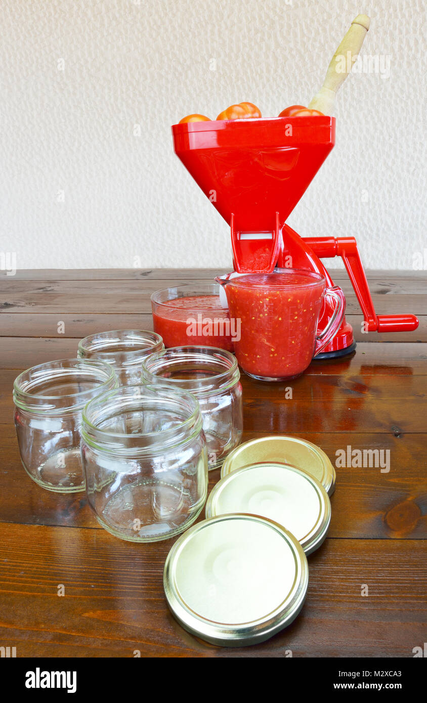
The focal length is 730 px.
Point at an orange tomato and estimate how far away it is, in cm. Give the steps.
Position in the image: (241, 112)
Opposite edges: (218, 115), (259, 110)
Span in pixels = sqrt((259 - 218)**2 + (115 - 110)**2) = 41 px
Real span ~ 4.5 cm
Distance from the camera = focal length * real span / span in pixels = 730 * 4.5 / 41 = 80.1 cm
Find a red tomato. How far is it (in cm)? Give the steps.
Position in the image: (299, 112)
Opposite edges: (281, 112), (322, 113)
Span in pixels = sqrt((322 - 281)**2 + (113 - 112)**2) = 41 px
Real span ~ 4.4 cm
Distance from the camera = focal length * real span / span in pixels = 730 * 4.4 / 41 = 78.3 cm
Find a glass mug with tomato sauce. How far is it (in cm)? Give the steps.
Position in the image: (280, 320)
Opposite edges: (248, 374), (311, 273)
Span in pixels = sqrt((311 - 248)**2 + (374 - 273)**2) = 119 px
Real span ~ 13.4 cm
Distance from the camera = focal length * real span / span in pixels = 730 * 13.4 / 119 = 82.2 cm
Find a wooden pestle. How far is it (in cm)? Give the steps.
Position in the image: (332, 72)
Opposite edges: (318, 110), (365, 14)
Span in pixels = sqrt((365 - 318)**2 + (110 - 14)**2) = 107 px
Real span ~ 12.4 cm
Distance from the camera = focal length * real span / span in pixels = 730 * 12.4 / 107 = 84.6 cm
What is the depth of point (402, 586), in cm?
51.6
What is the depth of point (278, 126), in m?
0.778
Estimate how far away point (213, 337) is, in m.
0.888
